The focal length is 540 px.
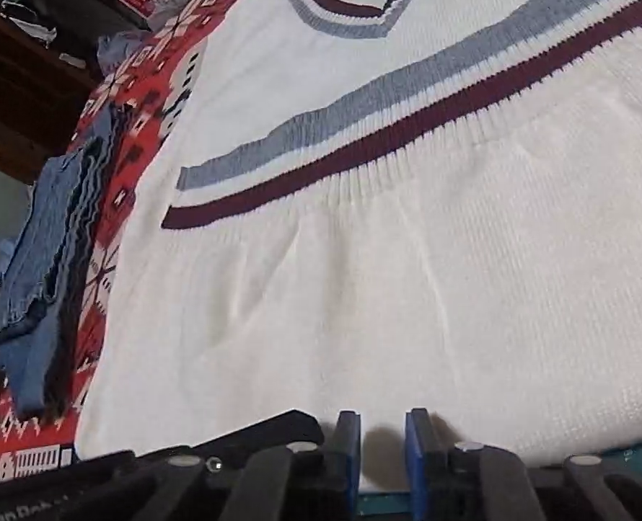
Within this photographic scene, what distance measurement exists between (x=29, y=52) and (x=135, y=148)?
1.940m

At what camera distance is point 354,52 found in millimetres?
274

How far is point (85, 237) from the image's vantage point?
427mm

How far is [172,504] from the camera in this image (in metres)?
0.072

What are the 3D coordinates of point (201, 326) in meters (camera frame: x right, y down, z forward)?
(-0.058, 0.031, 0.255)

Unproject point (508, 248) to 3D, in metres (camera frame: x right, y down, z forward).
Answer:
(0.060, -0.004, 0.164)

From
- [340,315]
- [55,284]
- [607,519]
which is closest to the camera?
[607,519]

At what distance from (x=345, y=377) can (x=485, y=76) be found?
0.428ft

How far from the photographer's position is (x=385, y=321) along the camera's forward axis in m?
0.186

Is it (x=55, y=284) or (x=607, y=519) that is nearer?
(x=607, y=519)

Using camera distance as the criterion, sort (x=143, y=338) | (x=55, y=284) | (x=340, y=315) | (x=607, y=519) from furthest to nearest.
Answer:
(x=55, y=284)
(x=143, y=338)
(x=340, y=315)
(x=607, y=519)

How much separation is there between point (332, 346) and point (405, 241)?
0.156 feet

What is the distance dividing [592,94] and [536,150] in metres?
0.030

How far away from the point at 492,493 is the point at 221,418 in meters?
0.166

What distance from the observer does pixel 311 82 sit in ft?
0.943

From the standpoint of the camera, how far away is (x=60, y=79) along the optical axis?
6.892ft

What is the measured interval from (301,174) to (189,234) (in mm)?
87

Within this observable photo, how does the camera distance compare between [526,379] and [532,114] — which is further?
[532,114]

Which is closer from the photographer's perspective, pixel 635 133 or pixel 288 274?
pixel 635 133

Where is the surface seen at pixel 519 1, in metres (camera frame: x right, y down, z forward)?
(0.085, -0.118, 0.208)

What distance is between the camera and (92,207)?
0.444 metres

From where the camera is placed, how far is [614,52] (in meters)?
0.162

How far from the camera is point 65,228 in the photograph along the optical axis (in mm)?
424
